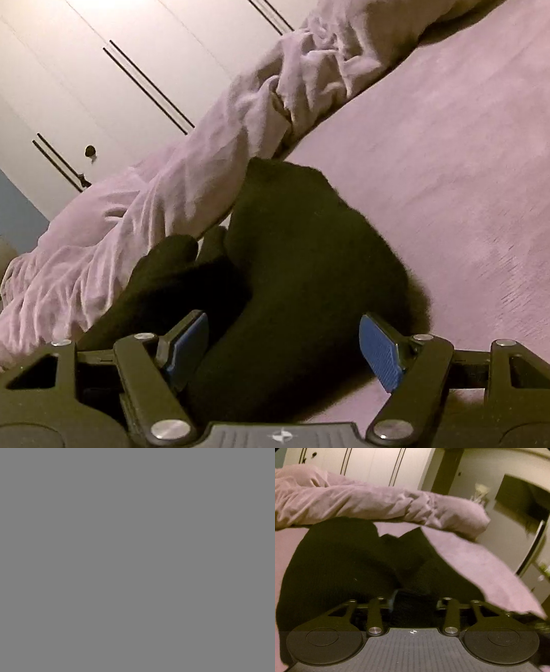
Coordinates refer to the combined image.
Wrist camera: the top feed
Is the white wardrobe seen at <125, 19> more distant from the camera than 4 metres? Yes or no?
No
Is the spot at pixel <80, 190> more distant from the camera than 5 metres? Yes or no?
No
Is the duvet seen at <186, 201> more distant from the camera than 0.5 metres? Yes or no?
Yes
Is the bed seen at <530, 171> more distant from the camera than 0.4 metres? Yes or no?
No
